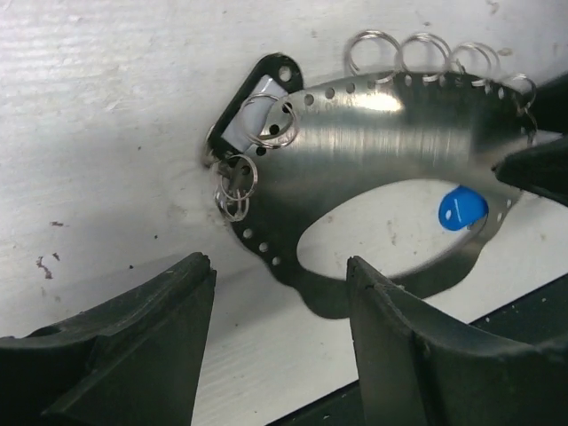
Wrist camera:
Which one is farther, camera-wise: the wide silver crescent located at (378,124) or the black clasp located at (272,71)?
the wide silver crescent
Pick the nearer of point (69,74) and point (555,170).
point (69,74)
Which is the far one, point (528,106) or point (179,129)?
point (528,106)
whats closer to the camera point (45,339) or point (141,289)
point (45,339)
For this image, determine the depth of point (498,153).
8.0 inches
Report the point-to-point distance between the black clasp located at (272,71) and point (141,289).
3.8 inches
